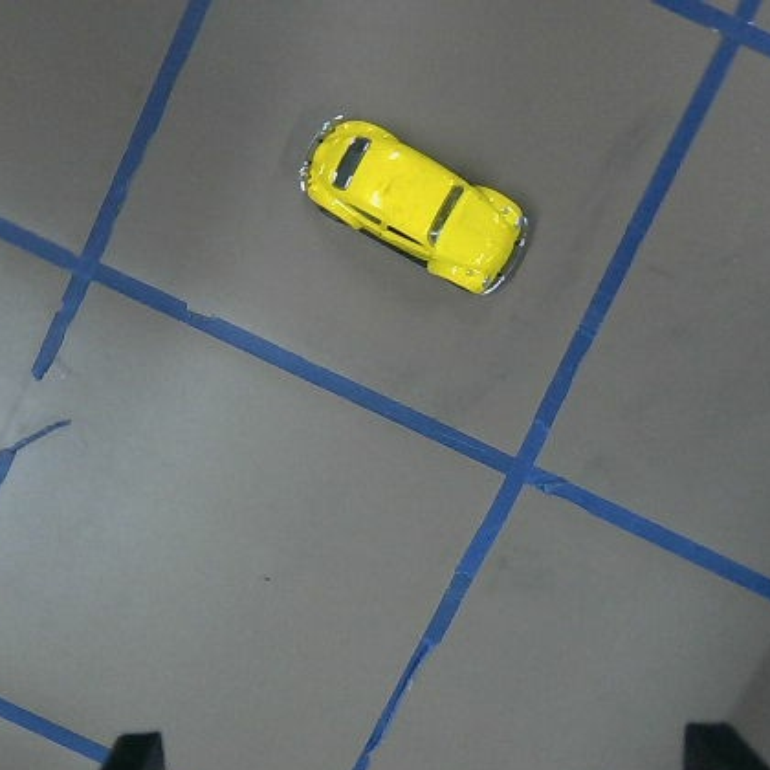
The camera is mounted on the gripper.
**Question:** need to line up on the car, how much each way
Options: left 0.3 inches; down 6.2 inches | left 0.3 inches; up 6.2 inches
**Answer:** left 0.3 inches; up 6.2 inches

**Question:** How far to go forward till I'm level with the car?
Options: 9.9 inches | 2.6 inches | 5.0 inches | 19.5 inches
**Answer:** 9.9 inches

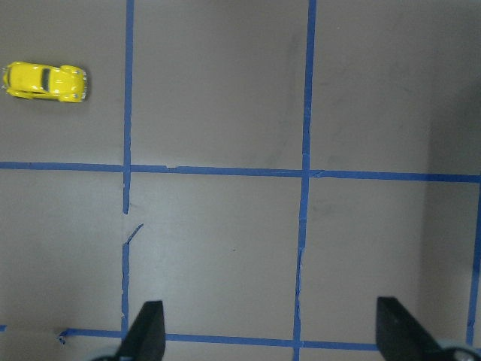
**Question:** need to line up on the car, how much each way
Options: left 11.4 inches; up 6.3 inches | right 11.4 inches; up 6.3 inches | right 11.4 inches; down 6.3 inches | left 11.4 inches; down 6.3 inches
**Answer:** left 11.4 inches; up 6.3 inches

**Question:** How far to go forward till I'm level with the car?
Options: 24.7 inches | 11.9 inches | 5.8 inches | 51.3 inches
**Answer:** 11.9 inches

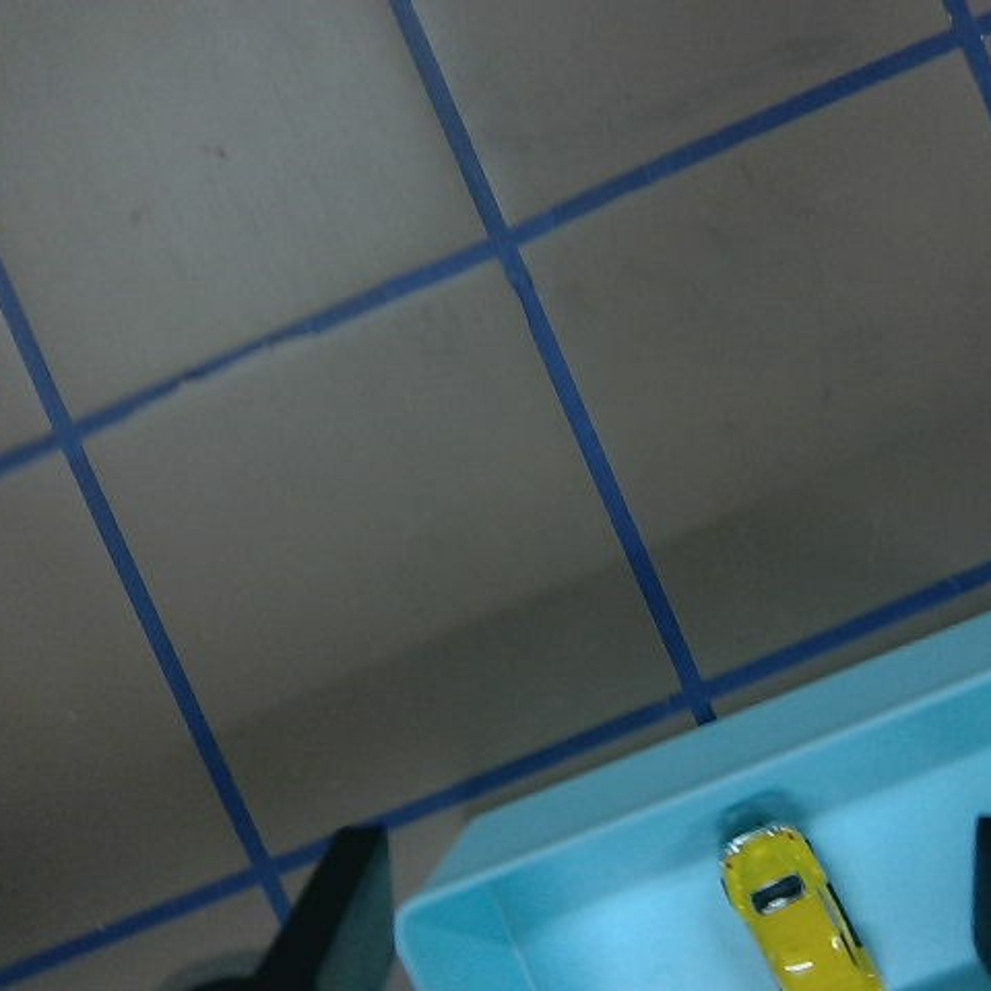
**Question:** need to line up on the car, how much each way
Options: left 2.6 inches; up 5.8 inches | left 2.6 inches; down 5.8 inches | right 2.6 inches; down 5.8 inches | right 2.6 inches; up 5.8 inches
**Answer:** right 2.6 inches; down 5.8 inches

**Question:** How far to go forward till I'm level with the car?
Options: 18.9 inches | 10.9 inches | 32.9 inches | 57.2 inches
**Answer:** 10.9 inches

